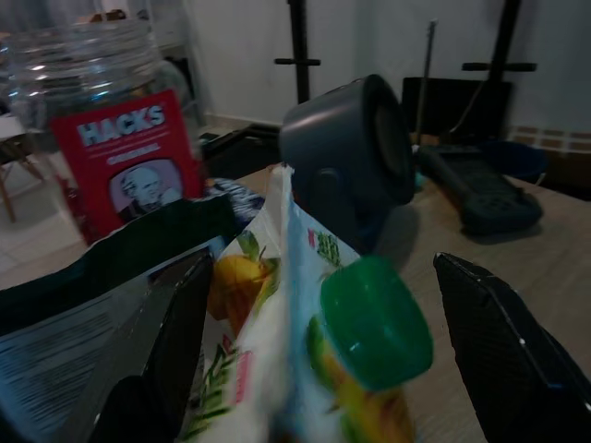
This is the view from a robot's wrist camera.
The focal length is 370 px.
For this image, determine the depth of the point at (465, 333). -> 8.8 cm
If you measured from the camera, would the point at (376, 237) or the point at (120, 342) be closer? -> the point at (120, 342)
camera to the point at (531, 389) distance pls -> 6.4 cm
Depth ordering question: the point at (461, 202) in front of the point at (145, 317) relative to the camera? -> nope
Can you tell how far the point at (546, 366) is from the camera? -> 6.5 cm
